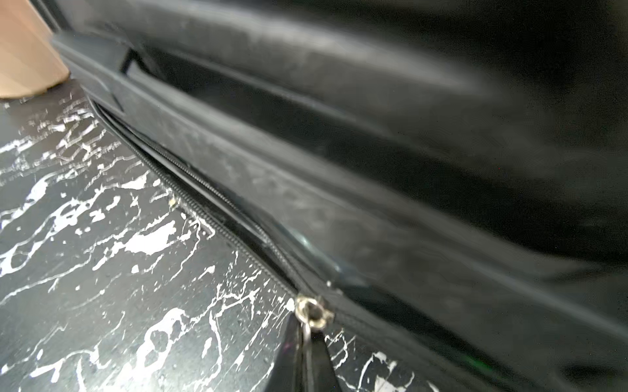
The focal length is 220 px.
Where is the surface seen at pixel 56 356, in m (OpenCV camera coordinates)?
(-0.175, 0.104, 0.154)

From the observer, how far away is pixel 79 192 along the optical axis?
0.230m

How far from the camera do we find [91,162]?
0.830 feet

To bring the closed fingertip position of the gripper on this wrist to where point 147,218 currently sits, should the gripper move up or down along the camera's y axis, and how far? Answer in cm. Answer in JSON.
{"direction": "up", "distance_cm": 3.2}

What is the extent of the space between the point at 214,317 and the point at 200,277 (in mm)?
33

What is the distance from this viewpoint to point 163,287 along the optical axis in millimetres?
179

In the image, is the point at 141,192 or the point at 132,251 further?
the point at 141,192

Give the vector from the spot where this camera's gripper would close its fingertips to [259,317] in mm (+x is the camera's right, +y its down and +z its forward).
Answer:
(-35, 34, 72)

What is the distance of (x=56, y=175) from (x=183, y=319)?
228 mm

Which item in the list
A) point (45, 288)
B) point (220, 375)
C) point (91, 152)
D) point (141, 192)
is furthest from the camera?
point (91, 152)

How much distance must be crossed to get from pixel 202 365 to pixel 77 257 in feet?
0.487

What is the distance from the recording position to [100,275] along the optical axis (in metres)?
0.184

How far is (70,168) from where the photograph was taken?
248 millimetres

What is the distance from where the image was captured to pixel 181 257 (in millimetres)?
193

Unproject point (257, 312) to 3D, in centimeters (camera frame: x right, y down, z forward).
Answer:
(-3.7, 8.2, 16.9)

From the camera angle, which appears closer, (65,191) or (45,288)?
(45,288)

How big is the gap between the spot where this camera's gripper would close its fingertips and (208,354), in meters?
0.104

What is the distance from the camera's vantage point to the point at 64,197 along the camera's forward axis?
227 mm

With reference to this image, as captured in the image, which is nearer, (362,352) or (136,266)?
(362,352)

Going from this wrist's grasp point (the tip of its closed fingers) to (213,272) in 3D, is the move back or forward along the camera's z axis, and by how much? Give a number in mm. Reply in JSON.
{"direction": "forward", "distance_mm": 91}

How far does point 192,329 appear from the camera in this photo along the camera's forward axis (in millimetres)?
163

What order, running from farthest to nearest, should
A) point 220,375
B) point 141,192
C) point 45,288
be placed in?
point 141,192 → point 45,288 → point 220,375

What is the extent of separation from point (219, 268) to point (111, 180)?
0.164 meters

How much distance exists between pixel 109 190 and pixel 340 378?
28.1cm

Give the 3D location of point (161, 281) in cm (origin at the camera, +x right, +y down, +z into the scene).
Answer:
(-11.9, 6.4, 18.2)

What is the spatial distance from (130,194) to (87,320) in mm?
111

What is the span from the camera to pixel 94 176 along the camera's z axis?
0.794 feet
